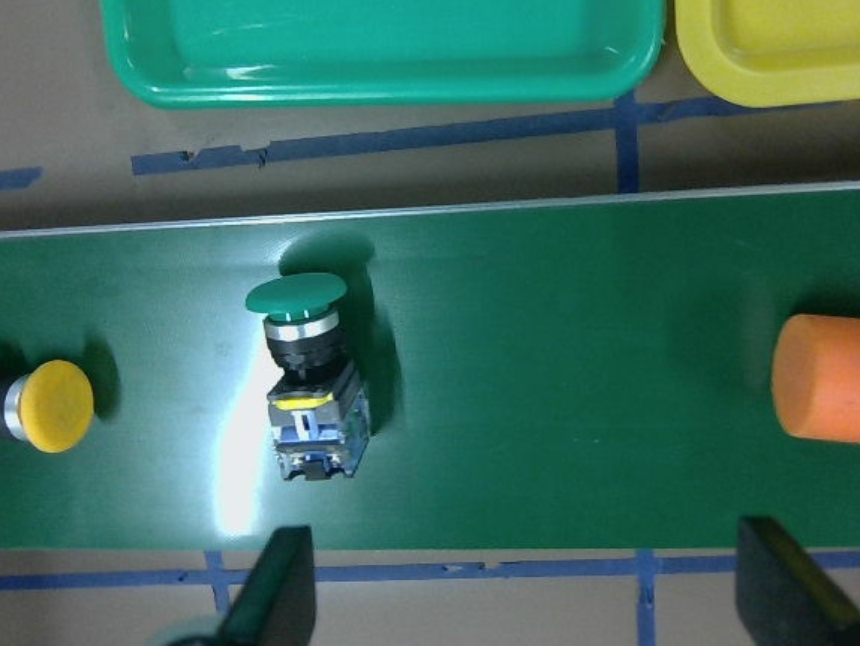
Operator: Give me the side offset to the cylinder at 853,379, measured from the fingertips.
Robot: Right: 12.6cm
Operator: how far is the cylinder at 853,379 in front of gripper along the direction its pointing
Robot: 9.2cm
